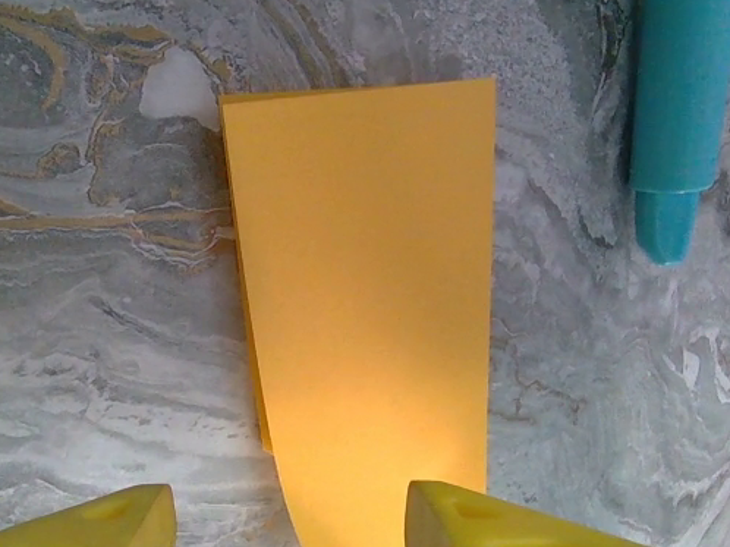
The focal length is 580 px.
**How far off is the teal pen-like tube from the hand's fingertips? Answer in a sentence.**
From the fingertips, the distance to the teal pen-like tube comes to 0.256 metres.

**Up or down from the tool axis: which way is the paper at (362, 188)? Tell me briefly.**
You'd move up.

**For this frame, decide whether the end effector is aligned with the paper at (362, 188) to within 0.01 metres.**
no

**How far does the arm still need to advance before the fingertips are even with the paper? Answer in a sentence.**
Depth-wise, along the approach, the paper lies in front of the fingers by 0.092 metres.

